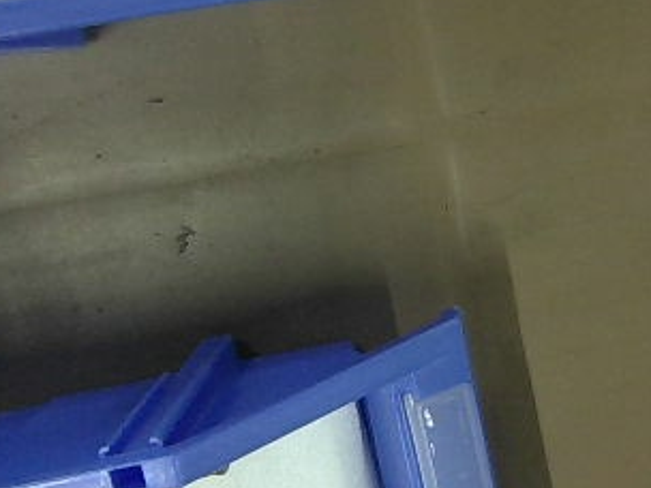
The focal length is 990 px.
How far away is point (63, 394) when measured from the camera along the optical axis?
47.1cm

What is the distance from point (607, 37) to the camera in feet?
1.351

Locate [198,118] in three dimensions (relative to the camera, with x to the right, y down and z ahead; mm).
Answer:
(-55, -55, 439)

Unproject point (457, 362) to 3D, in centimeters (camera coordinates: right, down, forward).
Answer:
(5.1, 4.6, 38.3)

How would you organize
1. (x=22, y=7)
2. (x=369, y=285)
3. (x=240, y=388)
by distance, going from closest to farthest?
(x=22, y=7) < (x=240, y=388) < (x=369, y=285)

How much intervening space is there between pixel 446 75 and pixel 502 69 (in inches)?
0.96

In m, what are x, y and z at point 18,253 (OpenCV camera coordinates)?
(-0.134, 0.004, 0.459)

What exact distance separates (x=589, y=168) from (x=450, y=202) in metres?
0.063

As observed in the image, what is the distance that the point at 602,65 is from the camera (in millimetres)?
414

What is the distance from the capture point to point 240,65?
43.2cm

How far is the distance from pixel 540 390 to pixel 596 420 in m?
0.030

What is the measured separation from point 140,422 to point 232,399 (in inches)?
1.30

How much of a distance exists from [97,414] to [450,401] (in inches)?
5.51

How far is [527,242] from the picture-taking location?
434mm

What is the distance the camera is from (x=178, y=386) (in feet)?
1.329

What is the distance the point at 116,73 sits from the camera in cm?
43.8

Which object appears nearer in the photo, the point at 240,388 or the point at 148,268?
the point at 240,388

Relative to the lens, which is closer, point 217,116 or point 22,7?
point 22,7

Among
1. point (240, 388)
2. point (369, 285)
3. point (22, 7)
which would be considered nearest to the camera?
point (22, 7)

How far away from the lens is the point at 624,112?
1.370ft

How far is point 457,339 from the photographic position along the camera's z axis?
0.382 meters

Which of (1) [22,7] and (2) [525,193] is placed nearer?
(1) [22,7]

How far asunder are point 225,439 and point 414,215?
15.0 cm
